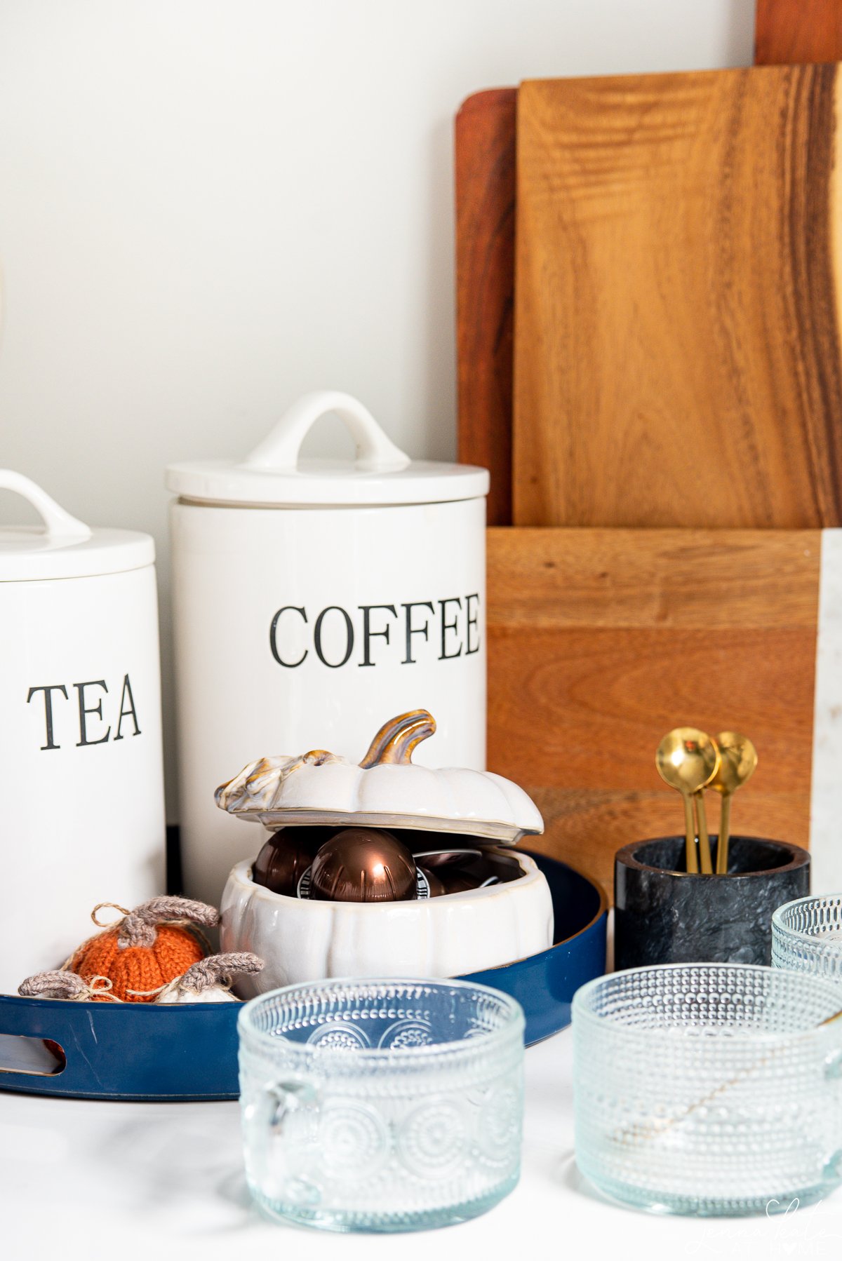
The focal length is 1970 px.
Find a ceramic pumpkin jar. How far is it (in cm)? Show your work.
Position in the image: (418, 826)
Endpoints: (236, 867), (537, 867)
Apparent span = 537 - 236 = 301 px
True span ~ 13.6 cm
Distance from the camera = focal length * true span / apparent span = 1970 * 13.6 / 301 = 89.0 cm
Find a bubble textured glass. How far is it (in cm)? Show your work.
Position in the image: (380, 1101)
Endpoints: (244, 1109), (521, 1093)
Apparent span = sqrt((521 - 244)**2 + (1109 - 1093)**2) = 277 px
True span ~ 10.8 cm
Distance from the camera = focal length * true span / apparent span = 1970 * 10.8 / 277 = 76.8 cm
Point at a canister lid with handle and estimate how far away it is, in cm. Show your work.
Position in the image: (321, 474)
Endpoints: (169, 467), (485, 469)
Apparent span = sqrt((485 - 169)**2 + (469 - 467)**2) = 316 px
True span ~ 16.5 cm
Distance from the camera = focal length * true span / apparent span = 1970 * 16.5 / 316 = 102.9 cm
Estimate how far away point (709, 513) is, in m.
1.136
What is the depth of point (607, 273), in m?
1.118
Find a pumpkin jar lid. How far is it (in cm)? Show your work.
Position in the image: (383, 791)
Endpoints: (221, 786), (532, 801)
Apparent span = sqrt((532 - 221)**2 + (801 - 786)**2) = 311 px
True span ~ 14.2 cm
Distance from the camera = focal length * true span / apparent span = 1970 * 14.2 / 311 = 89.9 cm
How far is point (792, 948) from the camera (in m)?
0.887
